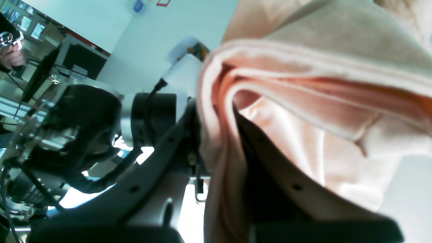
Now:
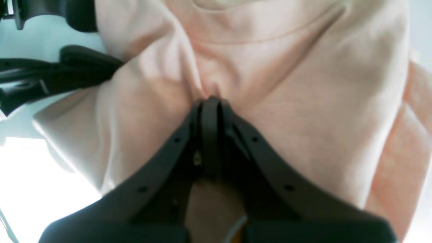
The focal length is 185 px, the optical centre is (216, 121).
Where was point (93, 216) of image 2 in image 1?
on the gripper
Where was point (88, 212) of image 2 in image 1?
on the gripper
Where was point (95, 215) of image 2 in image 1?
on the gripper
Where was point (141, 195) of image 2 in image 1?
on the gripper
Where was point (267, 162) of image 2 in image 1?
on the gripper
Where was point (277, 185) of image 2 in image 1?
on the gripper
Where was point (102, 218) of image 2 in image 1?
on the gripper
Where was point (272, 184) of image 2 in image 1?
on the gripper
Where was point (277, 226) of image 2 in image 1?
on the gripper
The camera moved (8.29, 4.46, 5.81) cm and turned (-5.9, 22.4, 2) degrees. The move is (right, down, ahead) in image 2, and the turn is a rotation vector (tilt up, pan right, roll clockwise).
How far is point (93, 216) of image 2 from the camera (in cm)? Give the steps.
In image 1: it moves with the camera, so can't triangulate
Estimated depth: about 4.9 cm
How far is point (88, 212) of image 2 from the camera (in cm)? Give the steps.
In image 1: it moves with the camera, so can't triangulate
Estimated depth: about 5.0 cm
